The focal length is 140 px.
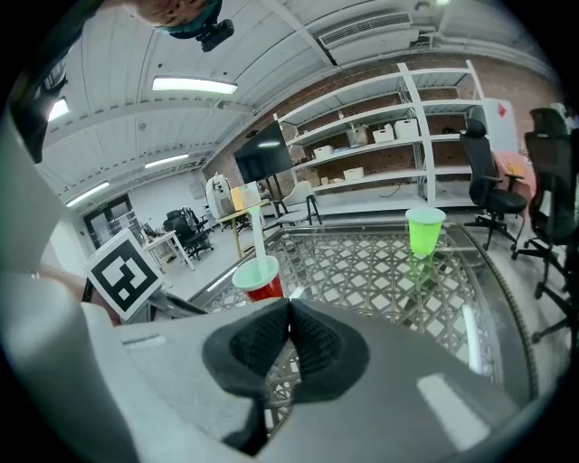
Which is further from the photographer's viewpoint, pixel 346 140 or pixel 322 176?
pixel 322 176

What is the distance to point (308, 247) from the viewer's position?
40.7 centimetres

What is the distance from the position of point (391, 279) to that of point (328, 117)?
9.317 feet

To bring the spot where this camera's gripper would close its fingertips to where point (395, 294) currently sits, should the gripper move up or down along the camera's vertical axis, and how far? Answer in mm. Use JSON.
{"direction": "down", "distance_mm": 51}

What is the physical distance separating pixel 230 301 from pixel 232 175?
464.4 cm

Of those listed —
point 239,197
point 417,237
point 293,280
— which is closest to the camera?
point 417,237

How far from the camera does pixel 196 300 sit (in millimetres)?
297

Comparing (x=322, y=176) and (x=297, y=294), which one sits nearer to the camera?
(x=297, y=294)

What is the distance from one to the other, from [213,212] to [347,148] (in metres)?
1.879

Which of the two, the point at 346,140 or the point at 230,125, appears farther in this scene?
the point at 230,125

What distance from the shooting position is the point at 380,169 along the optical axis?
197.2 centimetres

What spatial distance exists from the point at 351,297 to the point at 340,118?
2334 millimetres

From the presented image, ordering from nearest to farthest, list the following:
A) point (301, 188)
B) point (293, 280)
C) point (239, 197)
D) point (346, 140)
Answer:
point (293, 280) < point (239, 197) < point (301, 188) < point (346, 140)

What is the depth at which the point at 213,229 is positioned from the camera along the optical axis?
5.285 metres

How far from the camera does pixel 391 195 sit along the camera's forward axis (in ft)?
6.593

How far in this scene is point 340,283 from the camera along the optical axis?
247mm

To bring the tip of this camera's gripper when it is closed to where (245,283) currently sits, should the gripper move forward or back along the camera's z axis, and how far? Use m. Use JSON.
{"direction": "forward", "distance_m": 0.098}

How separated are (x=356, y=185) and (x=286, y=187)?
5.350ft

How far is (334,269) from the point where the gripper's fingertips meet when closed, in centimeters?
20.9

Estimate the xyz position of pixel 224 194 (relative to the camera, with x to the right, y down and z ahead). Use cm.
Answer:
(-62.0, -34.4, 120.3)

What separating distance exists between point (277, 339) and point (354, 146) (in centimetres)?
208.5

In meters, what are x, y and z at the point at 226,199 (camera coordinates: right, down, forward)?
(-0.602, -0.301, 1.210)

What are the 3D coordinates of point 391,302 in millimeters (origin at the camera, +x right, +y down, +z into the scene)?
(159, 112, 172)

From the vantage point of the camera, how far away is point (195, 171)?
4629 millimetres

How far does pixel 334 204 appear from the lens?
2498 mm

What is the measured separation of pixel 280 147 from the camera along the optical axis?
1.778 meters

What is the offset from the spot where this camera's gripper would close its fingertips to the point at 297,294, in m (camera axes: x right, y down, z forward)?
(0.021, 0.072, 0.150)
